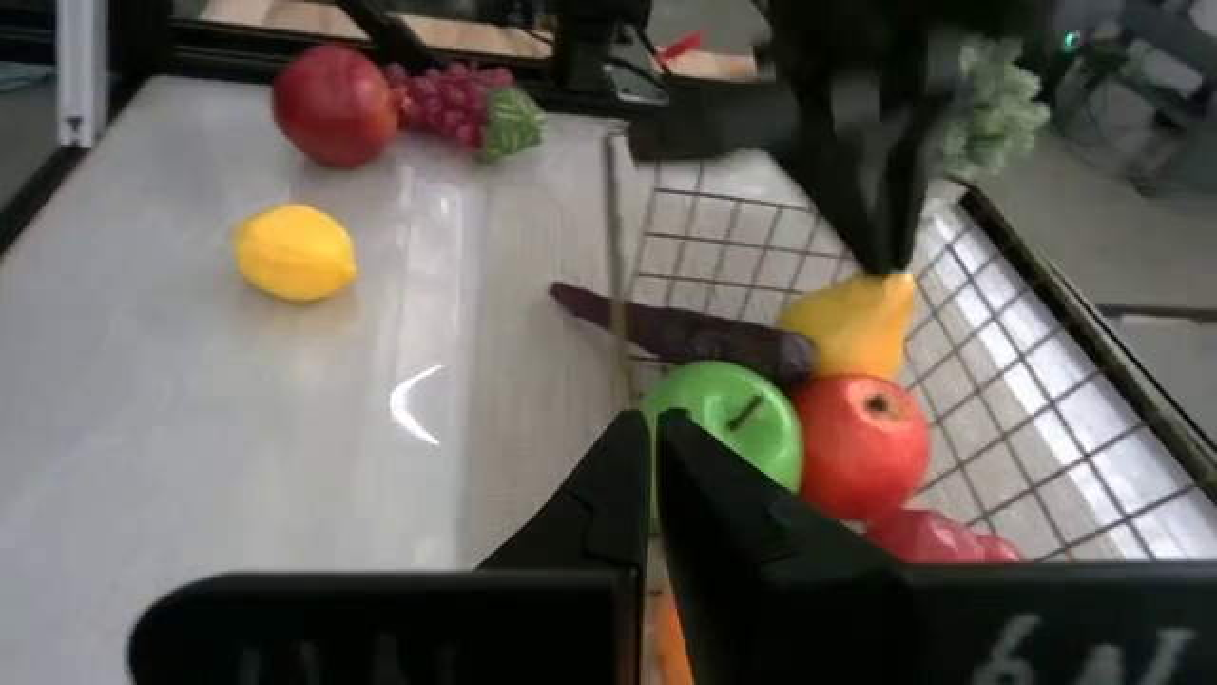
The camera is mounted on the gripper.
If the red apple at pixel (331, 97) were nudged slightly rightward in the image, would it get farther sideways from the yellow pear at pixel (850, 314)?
no
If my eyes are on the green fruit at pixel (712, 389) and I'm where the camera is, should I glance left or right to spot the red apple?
left
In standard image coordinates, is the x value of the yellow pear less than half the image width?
no
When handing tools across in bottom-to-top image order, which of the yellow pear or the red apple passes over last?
the red apple
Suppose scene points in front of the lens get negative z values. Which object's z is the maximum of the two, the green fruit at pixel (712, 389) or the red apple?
the green fruit
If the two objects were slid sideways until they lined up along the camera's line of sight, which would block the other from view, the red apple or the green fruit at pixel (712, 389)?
the green fruit
